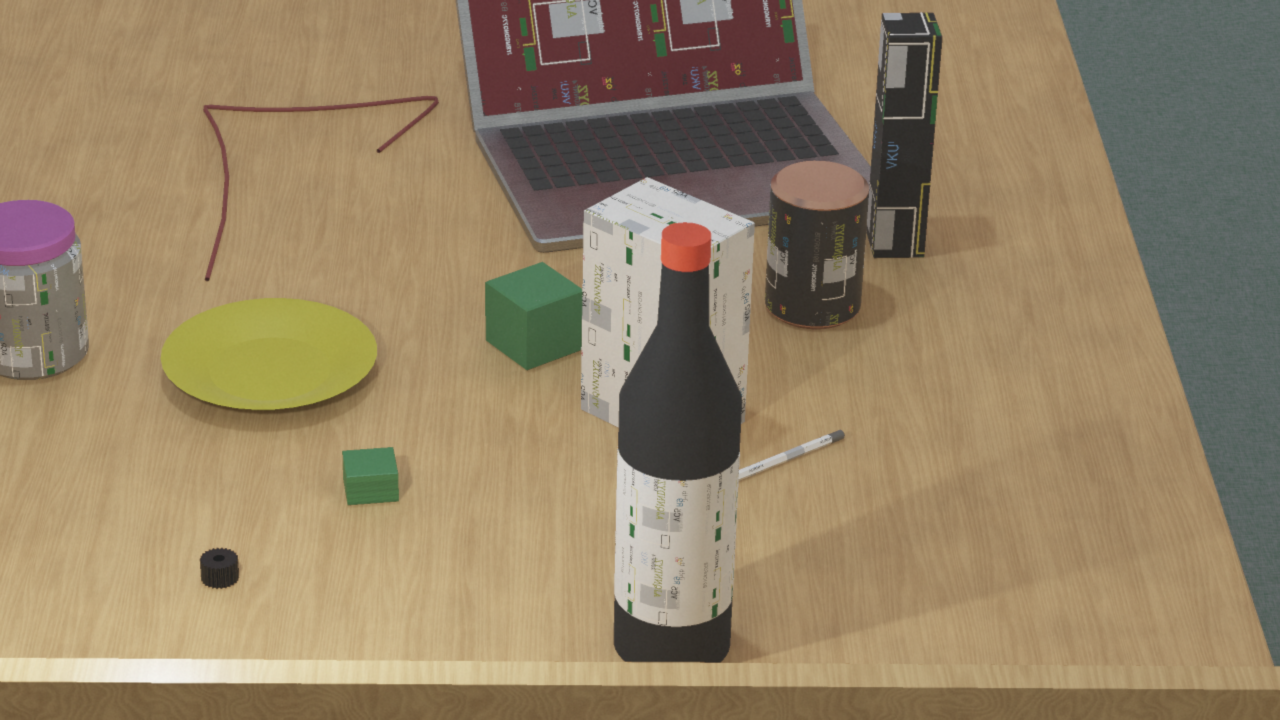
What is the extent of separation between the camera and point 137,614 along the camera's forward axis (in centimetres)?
196.7

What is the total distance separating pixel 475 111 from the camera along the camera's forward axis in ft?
8.35

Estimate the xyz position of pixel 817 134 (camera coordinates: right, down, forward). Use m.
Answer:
(0.150, -0.190, 2.549)

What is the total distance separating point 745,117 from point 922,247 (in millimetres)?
255

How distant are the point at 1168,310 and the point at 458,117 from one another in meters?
1.50

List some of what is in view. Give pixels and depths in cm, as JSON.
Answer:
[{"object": "block", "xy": [533, 315], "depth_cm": 221.4}, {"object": "laptop", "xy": [641, 103], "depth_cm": 258.1}]

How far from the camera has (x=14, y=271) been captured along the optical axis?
84.92 inches

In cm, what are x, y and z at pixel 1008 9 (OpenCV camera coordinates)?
(34.2, -32.5, 280.3)

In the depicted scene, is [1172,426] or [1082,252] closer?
[1172,426]

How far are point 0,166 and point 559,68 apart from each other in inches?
18.62

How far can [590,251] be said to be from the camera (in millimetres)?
2118

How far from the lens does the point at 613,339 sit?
7.016 ft

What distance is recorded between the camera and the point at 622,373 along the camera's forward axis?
214.6cm

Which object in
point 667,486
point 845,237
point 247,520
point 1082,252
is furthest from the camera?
point 1082,252

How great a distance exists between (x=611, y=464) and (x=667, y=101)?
1.785ft

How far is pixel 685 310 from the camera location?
1809 millimetres

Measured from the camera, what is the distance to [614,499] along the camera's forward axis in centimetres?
209.4

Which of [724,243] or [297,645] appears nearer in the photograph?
[297,645]
